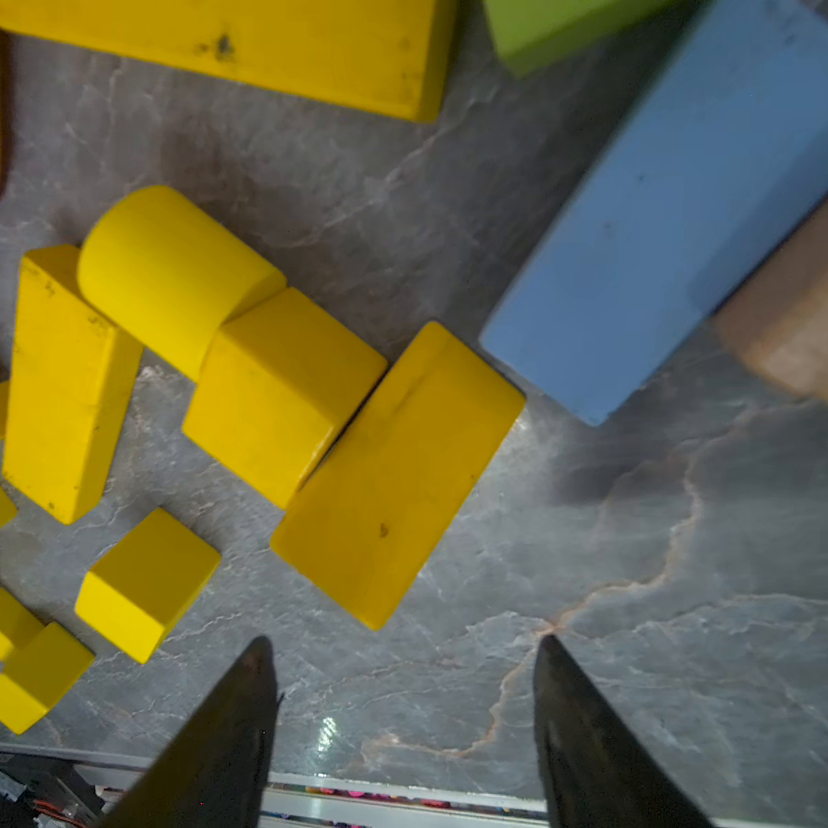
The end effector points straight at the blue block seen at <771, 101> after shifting 2.0 inches right and 3.7 inches up.
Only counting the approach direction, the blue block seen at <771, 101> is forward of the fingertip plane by 0.5 inches.
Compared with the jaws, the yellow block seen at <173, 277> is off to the left.
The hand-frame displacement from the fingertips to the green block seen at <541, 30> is 0.7 inches right, 4.0 inches up and 0.3 inches forward.
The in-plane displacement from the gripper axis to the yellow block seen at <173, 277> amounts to 1.8 inches left and 2.7 inches up.
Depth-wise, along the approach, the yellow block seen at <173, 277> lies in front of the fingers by 1.2 inches.
